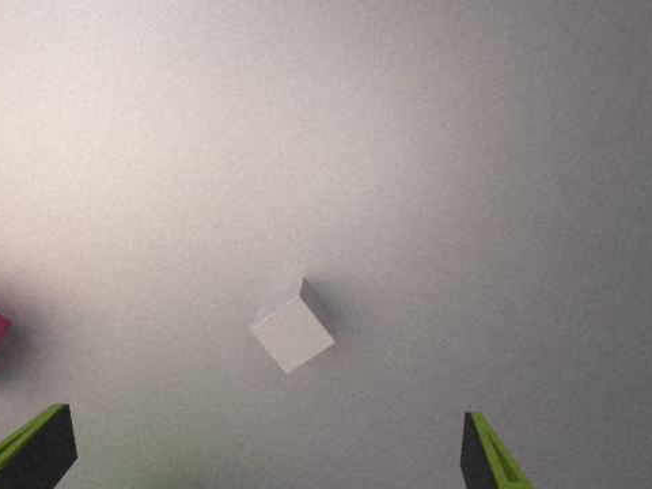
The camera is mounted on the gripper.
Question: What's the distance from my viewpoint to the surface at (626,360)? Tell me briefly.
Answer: Its depth is about 20.7 centimetres.

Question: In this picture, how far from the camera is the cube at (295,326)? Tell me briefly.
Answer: Close to 18.4 centimetres.

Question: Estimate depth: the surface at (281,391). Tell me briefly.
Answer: Depth: 21.7 centimetres.

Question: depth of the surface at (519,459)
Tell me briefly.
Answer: About 22.1 centimetres.

